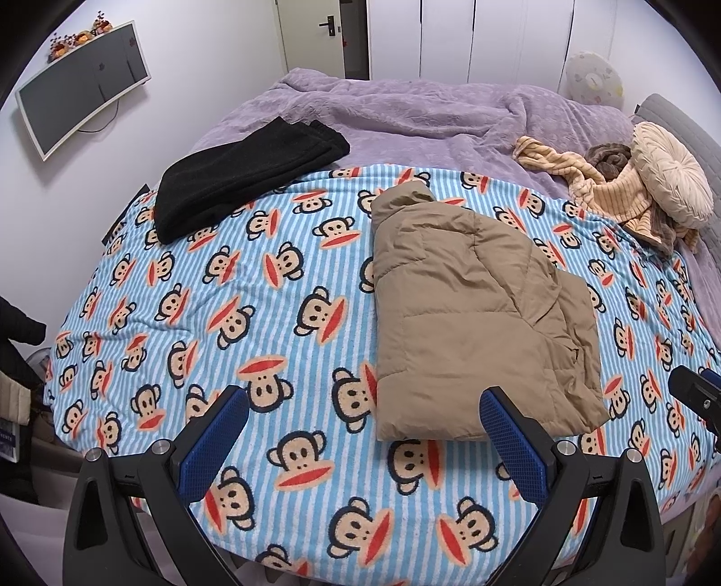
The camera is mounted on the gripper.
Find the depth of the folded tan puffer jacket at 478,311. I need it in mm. Around 276mm
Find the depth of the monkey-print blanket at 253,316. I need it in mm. Around 393mm
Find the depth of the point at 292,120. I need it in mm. Around 676mm
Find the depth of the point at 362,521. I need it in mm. Around 237mm
